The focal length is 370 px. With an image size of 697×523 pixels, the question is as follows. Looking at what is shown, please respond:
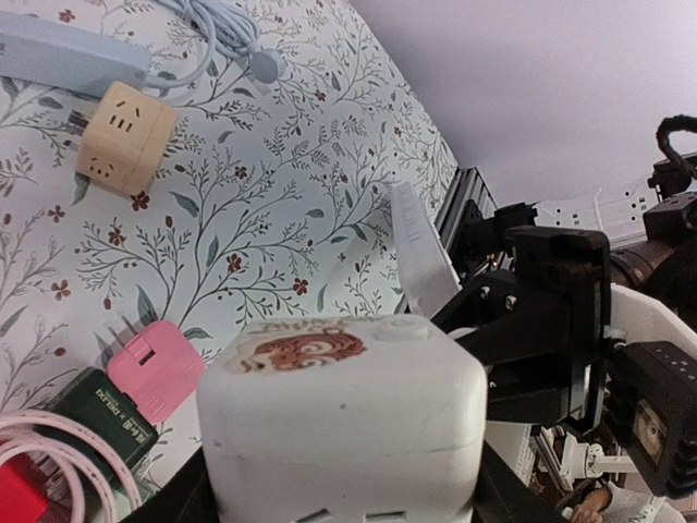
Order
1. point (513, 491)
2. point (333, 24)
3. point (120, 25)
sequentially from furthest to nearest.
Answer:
point (333, 24)
point (120, 25)
point (513, 491)

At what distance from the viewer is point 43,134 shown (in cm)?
20.6

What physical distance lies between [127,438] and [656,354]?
245 mm

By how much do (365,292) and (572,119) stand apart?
0.560m

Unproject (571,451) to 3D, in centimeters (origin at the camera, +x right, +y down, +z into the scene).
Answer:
(64.5, 55.7, 82.5)

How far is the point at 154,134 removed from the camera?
220 millimetres

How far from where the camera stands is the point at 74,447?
0.455 ft

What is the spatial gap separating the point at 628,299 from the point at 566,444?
1.037m

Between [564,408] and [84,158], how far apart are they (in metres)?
0.311

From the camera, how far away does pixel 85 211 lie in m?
0.226

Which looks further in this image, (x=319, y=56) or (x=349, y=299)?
(x=319, y=56)

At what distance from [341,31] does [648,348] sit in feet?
1.948

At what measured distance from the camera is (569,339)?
0.428 feet

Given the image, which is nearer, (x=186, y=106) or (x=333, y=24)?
(x=186, y=106)

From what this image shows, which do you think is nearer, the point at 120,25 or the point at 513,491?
the point at 513,491

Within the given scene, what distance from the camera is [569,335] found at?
0.130 metres

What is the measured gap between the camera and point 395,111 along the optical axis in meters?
0.575

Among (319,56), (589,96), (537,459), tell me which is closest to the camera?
(319,56)

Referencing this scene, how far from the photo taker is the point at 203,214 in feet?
0.979

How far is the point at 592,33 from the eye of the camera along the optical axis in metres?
0.471

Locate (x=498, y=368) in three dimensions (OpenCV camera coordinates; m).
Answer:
(0.071, 0.052, 0.157)

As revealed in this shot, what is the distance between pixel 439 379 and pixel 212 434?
4.2 cm

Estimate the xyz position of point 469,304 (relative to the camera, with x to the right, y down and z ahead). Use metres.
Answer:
(0.060, 0.023, 0.170)
